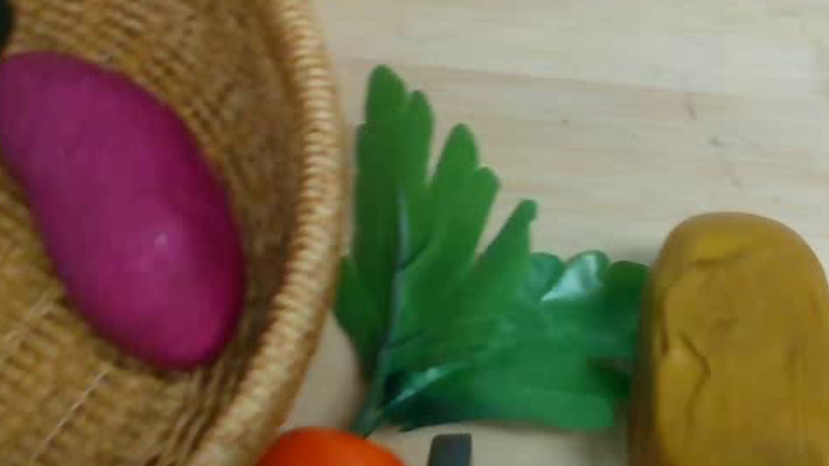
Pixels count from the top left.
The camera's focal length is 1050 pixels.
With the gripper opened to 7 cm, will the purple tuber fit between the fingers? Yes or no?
Yes.

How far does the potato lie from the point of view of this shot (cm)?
24 cm.

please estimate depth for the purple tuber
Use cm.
25 cm.

